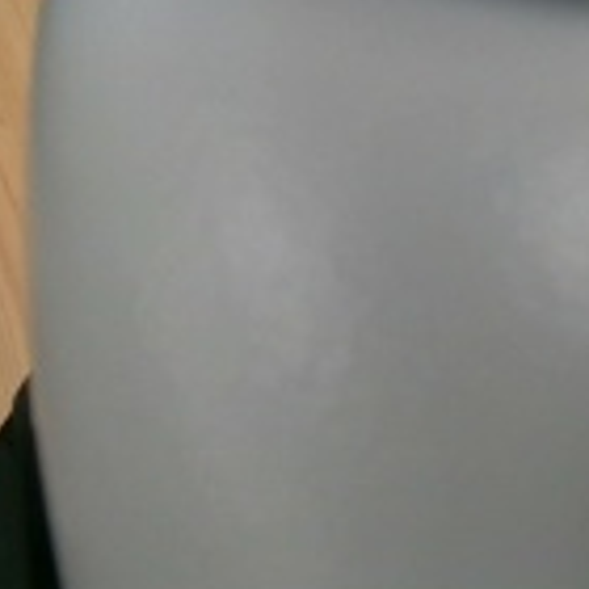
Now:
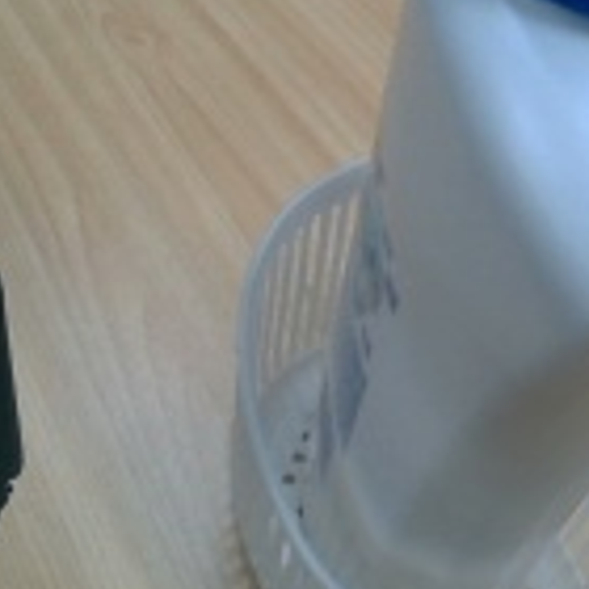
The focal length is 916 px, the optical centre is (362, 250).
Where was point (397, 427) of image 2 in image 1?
out of view
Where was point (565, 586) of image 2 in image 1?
out of view
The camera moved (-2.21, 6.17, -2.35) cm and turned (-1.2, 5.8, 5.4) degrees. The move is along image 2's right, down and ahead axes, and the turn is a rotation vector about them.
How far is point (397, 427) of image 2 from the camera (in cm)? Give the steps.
Same point in image 1: out of view, so can't triangulate
Estimated depth ~ 17.3 cm
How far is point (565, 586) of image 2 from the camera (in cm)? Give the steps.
Same point in image 1: out of view, so can't triangulate
Estimated depth ~ 27.4 cm
